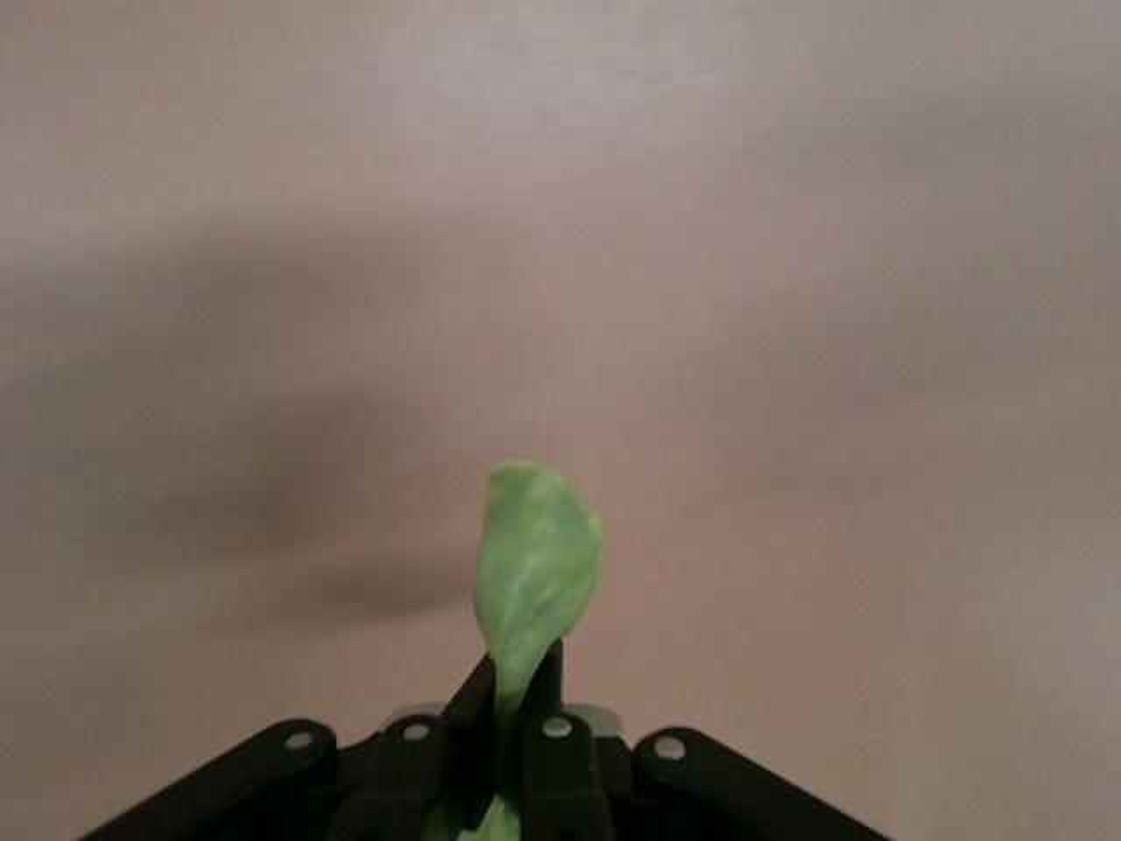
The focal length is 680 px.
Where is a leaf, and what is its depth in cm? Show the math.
Location: (536, 568)
Endpoints: (514, 716), (553, 469)
Apparent size = sqrt((553 - 514)^2 + (716 - 469)^2) = 250 px
Physical size ≈ 5.2 cm
Distance = focal length * physical size / apparent size = 680 * 5.2 / 250 = 14.1 cm
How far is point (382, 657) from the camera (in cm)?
34.2
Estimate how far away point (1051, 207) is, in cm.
32.2
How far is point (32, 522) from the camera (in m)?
0.284
